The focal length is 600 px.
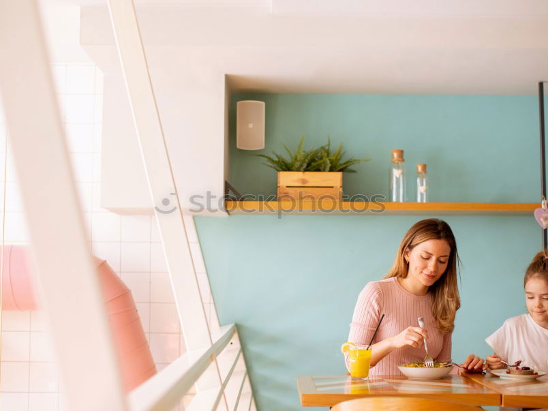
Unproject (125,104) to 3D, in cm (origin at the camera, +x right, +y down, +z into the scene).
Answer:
(-73, -50, 293)

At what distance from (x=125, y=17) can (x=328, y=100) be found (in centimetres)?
191

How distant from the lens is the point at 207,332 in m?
1.80

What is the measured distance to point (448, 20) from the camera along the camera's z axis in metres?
2.66

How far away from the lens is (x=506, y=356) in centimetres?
240

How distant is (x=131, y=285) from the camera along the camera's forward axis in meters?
3.26

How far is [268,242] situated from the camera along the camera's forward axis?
3267 mm

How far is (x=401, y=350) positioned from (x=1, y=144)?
2440mm

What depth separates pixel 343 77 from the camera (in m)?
3.02

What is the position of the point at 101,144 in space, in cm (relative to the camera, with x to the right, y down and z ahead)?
(-84, -30, 291)

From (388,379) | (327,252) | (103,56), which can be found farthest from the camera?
(327,252)

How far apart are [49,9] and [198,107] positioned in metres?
0.79

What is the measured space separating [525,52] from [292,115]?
1.22m

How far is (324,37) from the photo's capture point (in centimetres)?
266

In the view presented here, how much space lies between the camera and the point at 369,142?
10.8 feet

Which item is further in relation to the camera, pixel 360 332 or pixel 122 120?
pixel 122 120

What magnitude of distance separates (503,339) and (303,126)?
5.04 feet

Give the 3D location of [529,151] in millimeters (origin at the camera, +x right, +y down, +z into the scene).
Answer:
(1406, -296, 3295)

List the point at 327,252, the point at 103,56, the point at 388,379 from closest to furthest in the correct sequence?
1. the point at 388,379
2. the point at 103,56
3. the point at 327,252

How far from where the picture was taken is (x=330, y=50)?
2678mm

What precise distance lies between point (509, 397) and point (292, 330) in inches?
69.4

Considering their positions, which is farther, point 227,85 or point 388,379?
point 227,85

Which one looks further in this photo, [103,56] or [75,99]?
[75,99]
